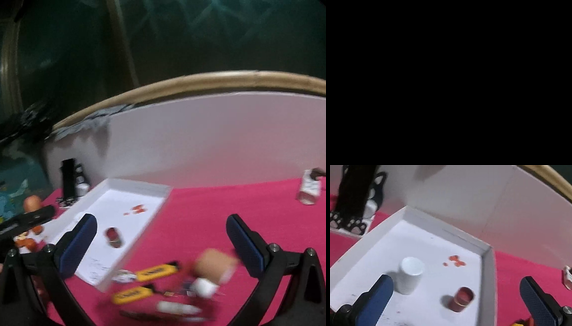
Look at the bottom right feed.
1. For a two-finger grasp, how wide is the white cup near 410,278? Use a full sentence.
From the image, the width of the white cup near 410,278 is estimated at 3.4 cm.
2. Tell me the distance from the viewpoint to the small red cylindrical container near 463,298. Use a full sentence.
The distance between the lens and the small red cylindrical container near 463,298 is 22.1 cm.
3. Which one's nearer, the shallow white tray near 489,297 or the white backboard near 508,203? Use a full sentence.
Weighing the shallow white tray near 489,297 against the white backboard near 508,203 for camera distance, the nearer is the shallow white tray.
